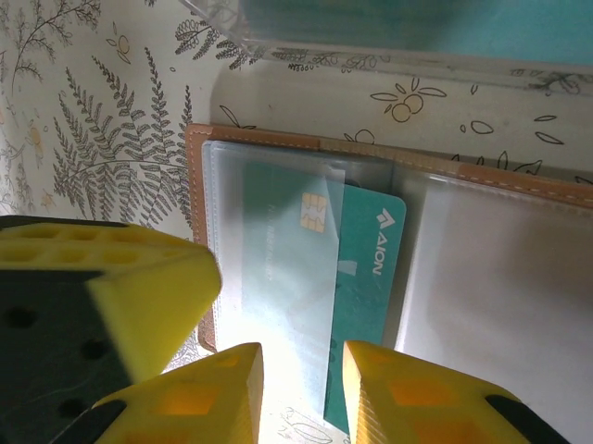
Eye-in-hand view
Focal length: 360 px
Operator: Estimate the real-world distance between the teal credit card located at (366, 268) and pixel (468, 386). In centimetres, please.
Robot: approximately 4.0 centimetres
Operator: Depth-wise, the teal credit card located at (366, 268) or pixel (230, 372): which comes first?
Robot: pixel (230, 372)
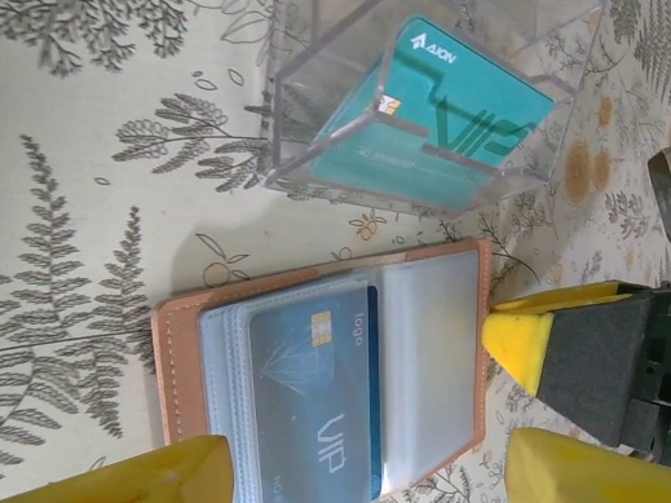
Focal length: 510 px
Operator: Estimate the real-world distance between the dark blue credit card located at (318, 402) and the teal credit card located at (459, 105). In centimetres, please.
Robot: approximately 10.8 centimetres
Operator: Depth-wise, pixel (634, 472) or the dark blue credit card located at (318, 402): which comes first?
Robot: pixel (634, 472)
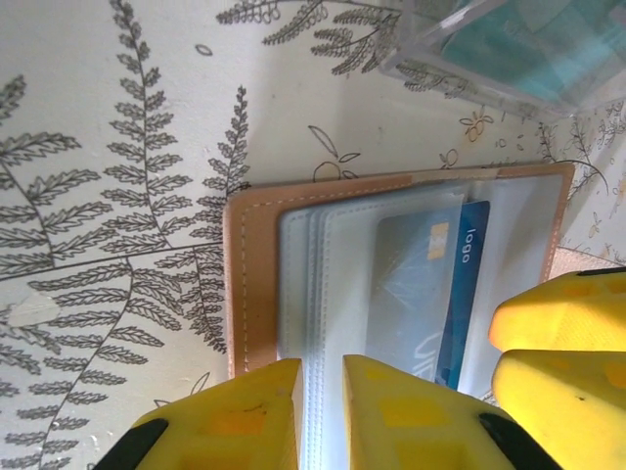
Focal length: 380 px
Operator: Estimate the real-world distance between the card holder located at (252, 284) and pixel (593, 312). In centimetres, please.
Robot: approximately 10.7 centimetres
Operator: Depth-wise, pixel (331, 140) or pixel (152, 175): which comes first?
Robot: pixel (152, 175)
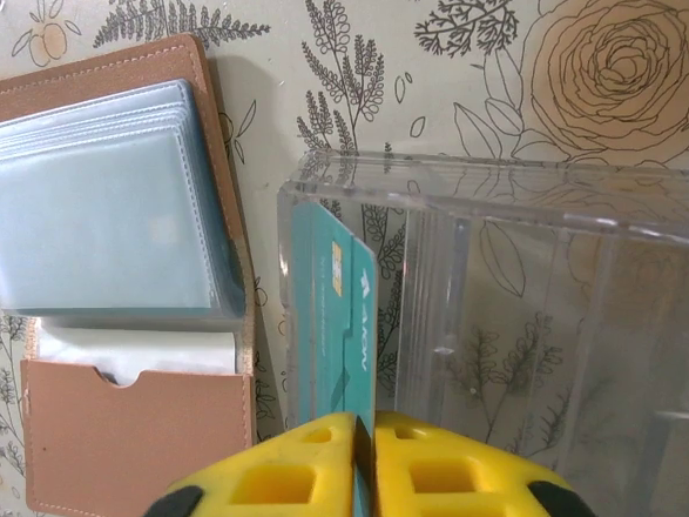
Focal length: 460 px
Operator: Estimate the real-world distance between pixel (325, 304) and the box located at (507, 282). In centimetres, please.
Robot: approximately 4.7 centimetres
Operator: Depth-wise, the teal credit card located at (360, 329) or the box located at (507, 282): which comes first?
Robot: the teal credit card
